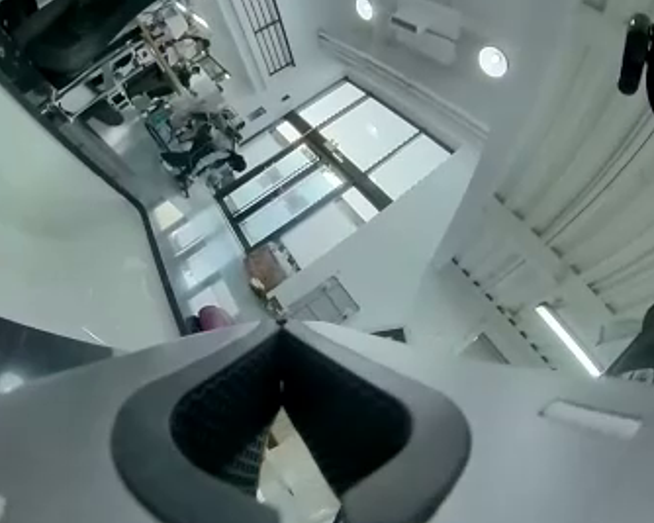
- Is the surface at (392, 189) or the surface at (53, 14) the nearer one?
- The surface at (53, 14)
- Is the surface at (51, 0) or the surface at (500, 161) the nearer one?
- The surface at (51, 0)
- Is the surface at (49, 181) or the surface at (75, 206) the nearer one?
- The surface at (49, 181)
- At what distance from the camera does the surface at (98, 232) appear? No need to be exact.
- Approx. 41 centimeters
